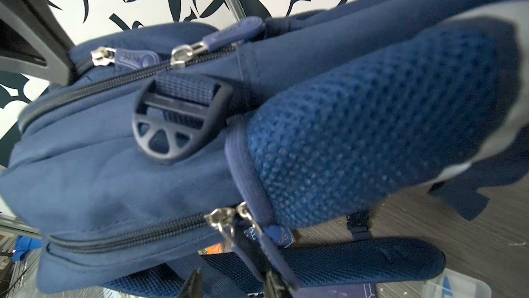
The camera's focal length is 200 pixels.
Laterally, the bag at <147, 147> lies away from the gripper tips by 3.6 centimetres to the left.
The approach depth from the fingertips to the bag is about 1.6 centimetres.
To face the dark strap buckle at <174, 124> head-on, the hand should translate 2.4 centimetres to the left and 6.3 centimetres up.
From where the picture was taken, the dark strap buckle at <174, 124> is about 8.3 centimetres away.
